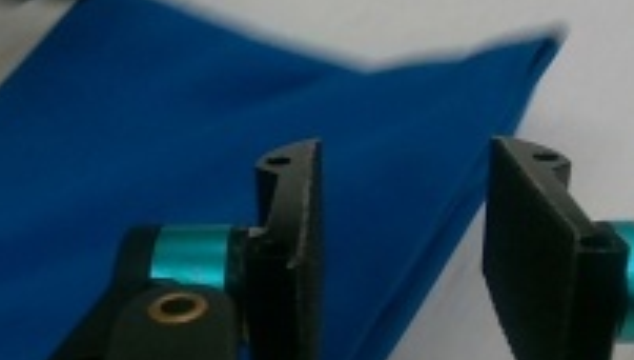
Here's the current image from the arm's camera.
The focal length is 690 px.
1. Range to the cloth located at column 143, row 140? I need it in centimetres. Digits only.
20.8
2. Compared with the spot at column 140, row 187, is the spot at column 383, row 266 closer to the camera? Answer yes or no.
Yes.
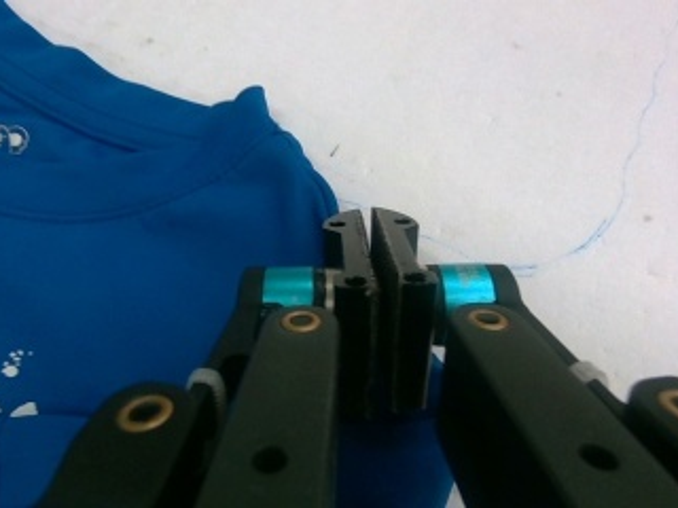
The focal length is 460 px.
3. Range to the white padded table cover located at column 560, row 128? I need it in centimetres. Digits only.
13.9
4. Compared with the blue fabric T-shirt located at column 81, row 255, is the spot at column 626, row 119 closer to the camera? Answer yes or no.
No.
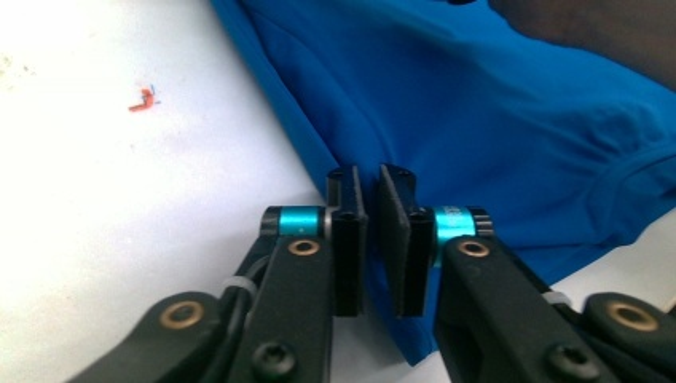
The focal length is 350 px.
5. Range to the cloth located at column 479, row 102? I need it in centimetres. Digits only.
16.6
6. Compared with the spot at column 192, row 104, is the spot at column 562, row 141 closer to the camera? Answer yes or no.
No.
